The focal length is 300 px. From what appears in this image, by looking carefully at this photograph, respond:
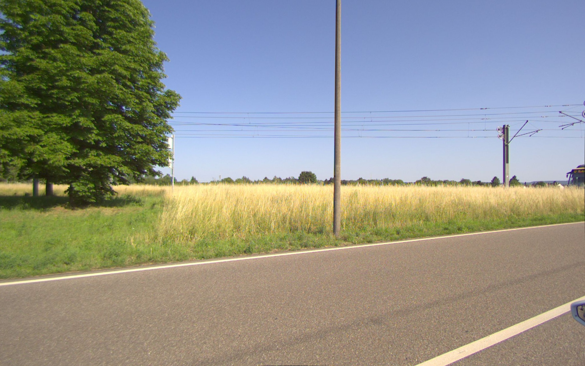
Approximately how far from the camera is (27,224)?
8678 millimetres

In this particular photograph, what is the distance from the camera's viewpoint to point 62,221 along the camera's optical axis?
8974 millimetres

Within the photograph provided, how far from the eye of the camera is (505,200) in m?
15.1

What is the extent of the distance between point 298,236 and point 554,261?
5390mm

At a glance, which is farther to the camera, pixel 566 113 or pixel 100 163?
pixel 566 113

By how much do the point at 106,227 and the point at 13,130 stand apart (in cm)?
437

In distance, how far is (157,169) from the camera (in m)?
13.9

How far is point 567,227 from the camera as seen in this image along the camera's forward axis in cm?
1006

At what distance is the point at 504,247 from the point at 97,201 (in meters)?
15.8

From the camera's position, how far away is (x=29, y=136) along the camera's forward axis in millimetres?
10807

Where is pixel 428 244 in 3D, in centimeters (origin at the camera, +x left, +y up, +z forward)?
(-328, -139, 735)

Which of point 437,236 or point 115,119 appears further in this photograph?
point 115,119

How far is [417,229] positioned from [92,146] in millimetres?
12273

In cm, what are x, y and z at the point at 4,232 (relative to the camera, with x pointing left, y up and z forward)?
(715, -112, 740)

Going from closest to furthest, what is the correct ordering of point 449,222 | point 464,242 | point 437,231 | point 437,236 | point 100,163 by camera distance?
point 464,242, point 437,236, point 437,231, point 449,222, point 100,163

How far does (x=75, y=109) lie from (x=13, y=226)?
4139mm

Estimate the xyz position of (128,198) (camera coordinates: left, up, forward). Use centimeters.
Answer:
(901, -70, 1628)

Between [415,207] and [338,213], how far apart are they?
3529 mm

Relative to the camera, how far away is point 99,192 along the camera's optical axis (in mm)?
12922

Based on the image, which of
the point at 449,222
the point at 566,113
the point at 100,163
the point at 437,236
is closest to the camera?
the point at 437,236

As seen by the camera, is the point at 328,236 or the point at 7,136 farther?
the point at 7,136

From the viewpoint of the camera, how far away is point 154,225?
345 inches

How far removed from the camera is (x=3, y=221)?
28.4ft
